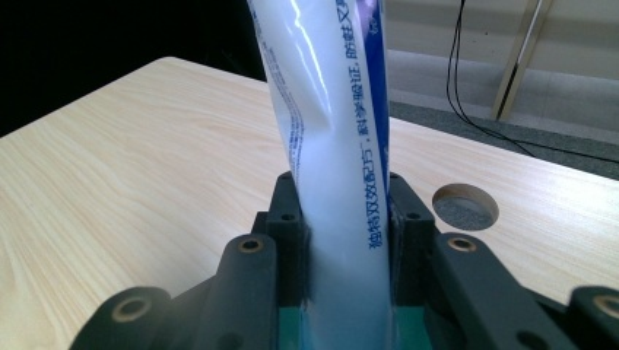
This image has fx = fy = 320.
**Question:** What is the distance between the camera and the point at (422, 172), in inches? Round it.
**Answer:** 11 inches

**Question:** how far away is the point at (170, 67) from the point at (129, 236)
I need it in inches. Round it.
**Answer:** 14 inches

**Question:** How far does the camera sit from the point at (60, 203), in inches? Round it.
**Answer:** 13 inches

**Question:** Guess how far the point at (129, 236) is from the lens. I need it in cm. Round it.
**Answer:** 28 centimeters

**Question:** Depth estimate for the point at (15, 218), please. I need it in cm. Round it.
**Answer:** 32 centimeters

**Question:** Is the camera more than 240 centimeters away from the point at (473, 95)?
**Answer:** no

